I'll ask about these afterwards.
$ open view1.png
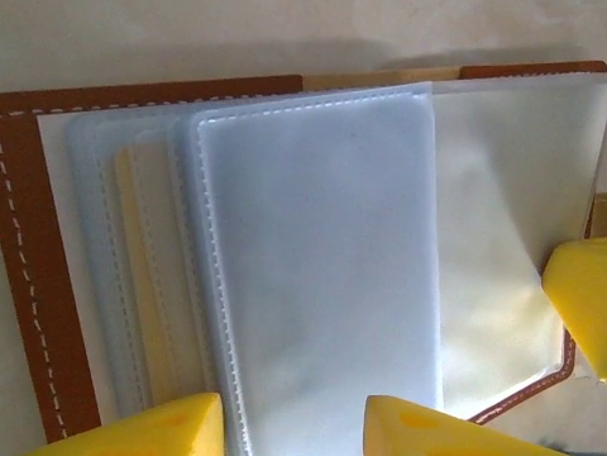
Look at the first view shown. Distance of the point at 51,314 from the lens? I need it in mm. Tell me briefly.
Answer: 88 millimeters from the camera.
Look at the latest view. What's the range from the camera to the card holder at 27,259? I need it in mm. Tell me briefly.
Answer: It's 84 millimeters away.
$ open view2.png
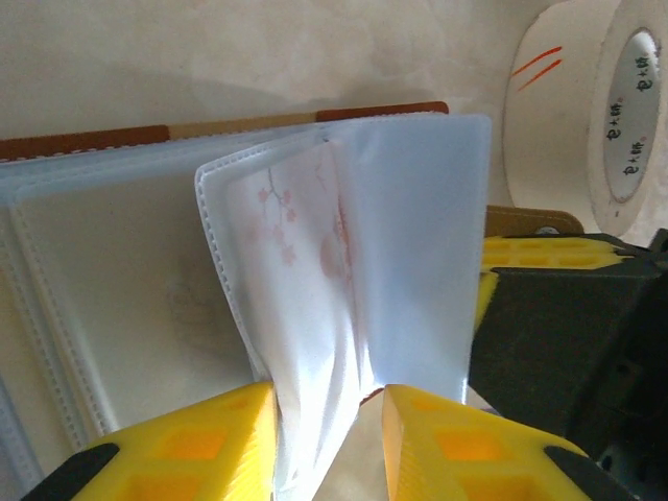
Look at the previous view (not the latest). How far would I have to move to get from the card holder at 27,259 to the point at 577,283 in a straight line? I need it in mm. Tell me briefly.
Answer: Close to 135 millimeters.
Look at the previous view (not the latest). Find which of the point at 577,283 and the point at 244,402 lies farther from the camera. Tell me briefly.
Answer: Farther: the point at 577,283
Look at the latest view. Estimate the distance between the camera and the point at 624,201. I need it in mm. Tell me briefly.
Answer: Depth: 207 millimeters.
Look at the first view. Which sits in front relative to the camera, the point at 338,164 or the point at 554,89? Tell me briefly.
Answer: The point at 338,164, I think.
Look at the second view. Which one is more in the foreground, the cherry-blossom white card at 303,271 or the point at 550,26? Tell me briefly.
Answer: The cherry-blossom white card at 303,271 is closer.
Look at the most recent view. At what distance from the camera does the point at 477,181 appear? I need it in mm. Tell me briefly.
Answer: Looks like 110 millimeters.
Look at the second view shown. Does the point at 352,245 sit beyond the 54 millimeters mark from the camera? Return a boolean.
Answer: True
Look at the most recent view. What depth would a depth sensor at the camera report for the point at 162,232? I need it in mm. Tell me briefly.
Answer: Roughly 95 millimeters from the viewpoint.
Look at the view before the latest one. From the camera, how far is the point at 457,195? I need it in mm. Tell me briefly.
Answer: 122 millimeters, roughly.
